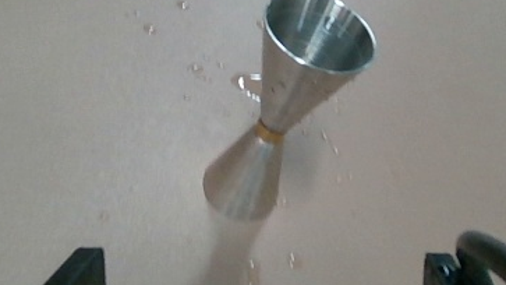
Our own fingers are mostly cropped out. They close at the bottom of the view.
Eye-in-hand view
Operator: How far is the metal jigger at pixel x=317, y=41 laterally from where the fingertips are (centimeters)?
Robot: right: 1.8
Operator: How much do I need to move up or down, in my own frame, to center the gripper on the metal jigger at pixel x=317, y=41 (centimeters)?
Robot: up: 7.0
Operator: How much does the wrist need to advance for the fingertips to be even with the metal jigger at pixel x=317, y=41 (centimeters)? Digits only.
Robot: 7.7
